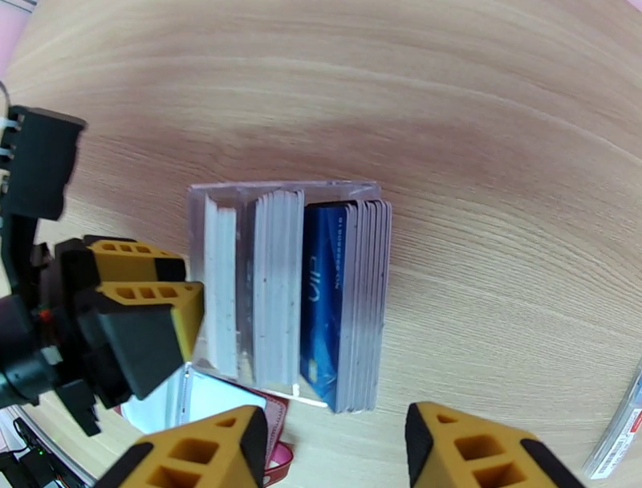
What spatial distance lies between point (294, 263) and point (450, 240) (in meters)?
0.101

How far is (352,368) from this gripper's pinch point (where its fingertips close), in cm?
3.9

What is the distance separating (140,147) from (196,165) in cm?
5.9

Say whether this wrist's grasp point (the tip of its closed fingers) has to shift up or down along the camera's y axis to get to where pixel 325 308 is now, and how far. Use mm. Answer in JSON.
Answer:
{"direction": "up", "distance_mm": 27}

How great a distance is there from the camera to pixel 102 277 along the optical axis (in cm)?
15.7

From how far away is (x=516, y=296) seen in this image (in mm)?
187

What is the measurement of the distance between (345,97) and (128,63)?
20.1 cm

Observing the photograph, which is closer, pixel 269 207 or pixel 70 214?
pixel 269 207

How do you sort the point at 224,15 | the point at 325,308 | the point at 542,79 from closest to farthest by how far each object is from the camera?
1. the point at 325,308
2. the point at 542,79
3. the point at 224,15

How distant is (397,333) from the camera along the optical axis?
0.201 m

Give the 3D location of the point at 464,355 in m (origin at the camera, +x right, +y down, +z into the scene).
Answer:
(0.084, 0.065, 0.196)

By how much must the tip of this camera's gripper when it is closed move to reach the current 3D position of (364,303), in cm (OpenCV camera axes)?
(1.0, -2.9, 3.6)

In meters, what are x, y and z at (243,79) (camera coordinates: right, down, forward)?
(-0.060, -0.118, 0.202)

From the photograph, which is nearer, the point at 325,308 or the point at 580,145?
the point at 325,308

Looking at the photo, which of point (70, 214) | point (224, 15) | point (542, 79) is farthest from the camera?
point (70, 214)

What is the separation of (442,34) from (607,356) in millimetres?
264

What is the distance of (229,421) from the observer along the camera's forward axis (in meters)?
0.077

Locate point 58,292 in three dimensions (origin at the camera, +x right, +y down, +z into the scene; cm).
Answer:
(-12.2, 1.8, 11.0)

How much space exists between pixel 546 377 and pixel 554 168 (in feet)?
0.469

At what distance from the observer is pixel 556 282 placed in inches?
7.16

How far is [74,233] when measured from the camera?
23.8 cm

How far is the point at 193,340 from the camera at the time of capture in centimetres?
15.7

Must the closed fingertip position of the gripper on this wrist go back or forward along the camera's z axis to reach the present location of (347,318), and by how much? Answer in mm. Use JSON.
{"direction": "forward", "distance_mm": 35}

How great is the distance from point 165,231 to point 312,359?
0.488ft

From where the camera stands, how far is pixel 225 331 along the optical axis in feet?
0.516

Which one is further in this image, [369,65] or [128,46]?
[128,46]

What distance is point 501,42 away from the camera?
172mm
